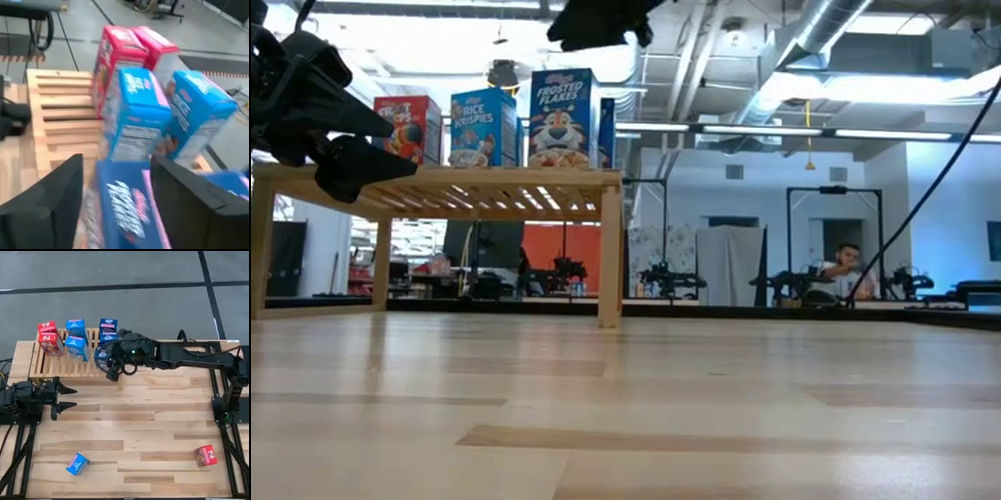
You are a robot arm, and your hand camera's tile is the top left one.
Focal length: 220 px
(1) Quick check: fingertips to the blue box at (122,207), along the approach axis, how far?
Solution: 6 mm from the fingertips.
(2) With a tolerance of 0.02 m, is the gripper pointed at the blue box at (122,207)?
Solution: no
